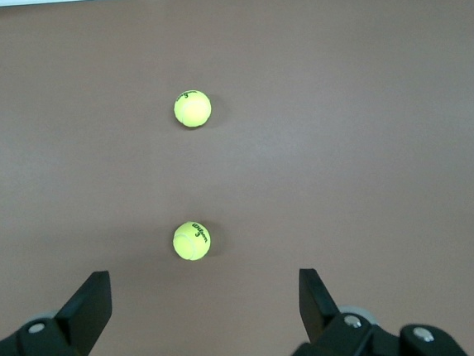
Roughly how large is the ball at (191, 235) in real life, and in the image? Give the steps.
Actual span: about 6.7 cm
Edge pixels: (191, 222), (191, 260)
Span in the image = 260 - 222 = 38 px
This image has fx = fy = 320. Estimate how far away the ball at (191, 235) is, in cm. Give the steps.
Distance = focal length * actual span / span in the image = 320 * 6.7 / 38 = 56.4 cm
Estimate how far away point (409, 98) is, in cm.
63.2
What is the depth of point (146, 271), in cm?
62.1
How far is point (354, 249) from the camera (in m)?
0.621
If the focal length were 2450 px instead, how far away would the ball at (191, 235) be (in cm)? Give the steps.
Distance = focal length * actual span / span in the image = 2450 * 6.7 / 38 = 432.0 cm
